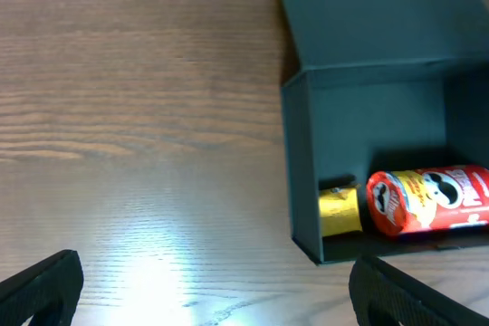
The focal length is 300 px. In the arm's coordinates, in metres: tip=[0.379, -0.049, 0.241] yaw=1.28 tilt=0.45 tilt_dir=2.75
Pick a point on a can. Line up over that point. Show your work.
Can: at (438, 198)
Where the gripper would land: (202, 189)
Error right in the picture ≈ 0.228 m
Error up in the picture ≈ 0.001 m
Picture right, in the arm's axes = (cos(yaw), sin(yaw)) = (cos(1.28), sin(1.28)) = (0.287, 0.958)
Picture up, in the arm's axes = (-sin(yaw), cos(yaw)) = (-0.958, 0.287)
Move = error right × picture right + error up × picture up = 0.228 × (0.287, 0.958) + 0.001 × (-0.958, 0.287) = (0.064, 0.219) m
New position = tip + move = (0.379, -0.049) + (0.064, 0.219) = (0.443, 0.170) m
Distance to move = √(0.064² + 0.219²) = 0.228 m
Lined up before moving (within 0.02 m)? 0.228 ≥ 0.02, so no
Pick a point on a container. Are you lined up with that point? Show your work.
Container: at (391, 94)
Where the gripper would land: (202, 189)
Error right in the picture ≈ 0.223 m
Error up in the picture ≈ 0.116 m
Picture right, in the arm's axes = (cos(yaw), sin(yaw)) = (cos(1.28), sin(1.28)) = (0.287, 0.958)
Picture up, in the arm's axes = (-sin(yaw), cos(yaw)) = (-0.958, 0.287)
Move = error right × picture right + error up × picture up = 0.223 × (0.287, 0.958) + 0.116 × (-0.958, 0.287) = (-0.047, 0.247) m
New position = tip + move = (0.379, -0.049) + (-0.047, 0.247) = (0.332, 0.198) m
Distance to move = √((-0.047)² + 0.247²) = 0.251 m
Lined up (within 0.02 m)? 0.251 ≥ 0.02, so no
